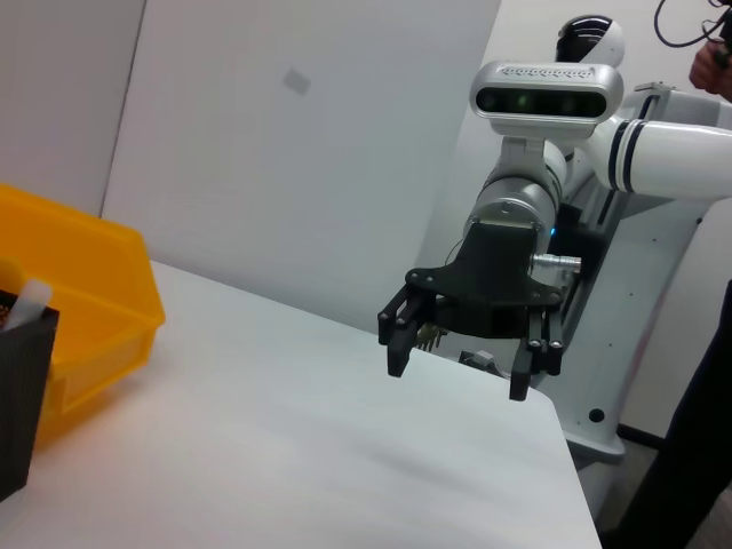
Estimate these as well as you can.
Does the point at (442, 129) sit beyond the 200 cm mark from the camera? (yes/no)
no
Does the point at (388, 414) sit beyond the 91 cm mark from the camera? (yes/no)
no
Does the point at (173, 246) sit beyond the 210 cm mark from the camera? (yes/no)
no
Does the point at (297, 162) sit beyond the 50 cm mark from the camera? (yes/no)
yes
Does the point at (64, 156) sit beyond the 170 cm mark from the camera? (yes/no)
no
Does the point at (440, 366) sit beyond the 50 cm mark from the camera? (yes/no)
yes
